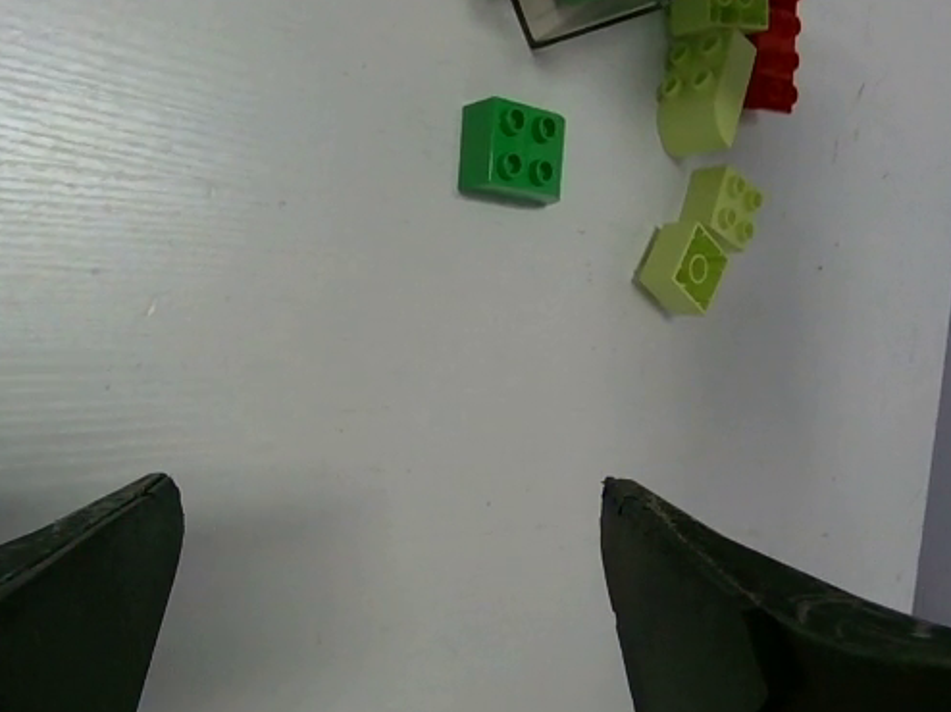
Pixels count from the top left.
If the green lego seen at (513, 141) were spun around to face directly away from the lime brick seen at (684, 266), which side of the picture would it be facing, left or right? Left
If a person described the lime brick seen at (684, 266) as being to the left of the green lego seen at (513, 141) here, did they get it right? No
